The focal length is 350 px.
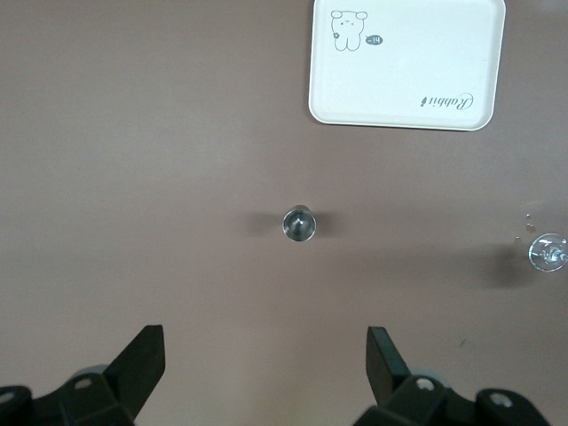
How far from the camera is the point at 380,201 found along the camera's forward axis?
60.2cm

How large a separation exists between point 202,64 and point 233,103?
8.3 centimetres

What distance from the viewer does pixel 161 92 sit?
58.5 centimetres

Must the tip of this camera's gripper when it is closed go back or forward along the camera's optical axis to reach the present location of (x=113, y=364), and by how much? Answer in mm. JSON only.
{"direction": "back", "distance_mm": 45}

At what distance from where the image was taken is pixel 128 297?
2.074 ft

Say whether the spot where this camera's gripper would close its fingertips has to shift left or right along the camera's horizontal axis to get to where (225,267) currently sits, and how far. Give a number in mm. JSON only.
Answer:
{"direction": "left", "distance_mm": 100}

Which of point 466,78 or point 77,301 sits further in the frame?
point 77,301

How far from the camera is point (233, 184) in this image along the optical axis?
1.980 feet

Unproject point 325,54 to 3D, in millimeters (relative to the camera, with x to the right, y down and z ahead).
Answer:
(64, -271, 572)

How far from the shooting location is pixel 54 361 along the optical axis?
65.0 centimetres

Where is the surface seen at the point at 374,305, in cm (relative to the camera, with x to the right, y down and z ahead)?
(15.9, 16.2, 62.7)

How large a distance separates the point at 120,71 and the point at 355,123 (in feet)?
1.346

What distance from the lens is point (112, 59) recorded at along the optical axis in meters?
0.579

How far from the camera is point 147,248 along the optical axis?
620 mm

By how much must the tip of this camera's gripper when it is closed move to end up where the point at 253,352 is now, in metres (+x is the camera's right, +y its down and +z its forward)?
(-0.052, 0.192, 0.478)

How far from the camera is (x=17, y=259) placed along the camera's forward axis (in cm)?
62.5

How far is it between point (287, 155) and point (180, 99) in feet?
0.674

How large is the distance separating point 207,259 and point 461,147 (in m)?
0.485

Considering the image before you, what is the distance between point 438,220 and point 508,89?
0.806ft

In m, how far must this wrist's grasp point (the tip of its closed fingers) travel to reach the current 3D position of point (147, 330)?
0.054

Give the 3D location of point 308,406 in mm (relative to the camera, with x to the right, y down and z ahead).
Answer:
(41, 364, 654)

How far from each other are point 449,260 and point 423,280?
0.058 metres

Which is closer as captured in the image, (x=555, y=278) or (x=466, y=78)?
(x=466, y=78)

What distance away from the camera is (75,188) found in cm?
60.8
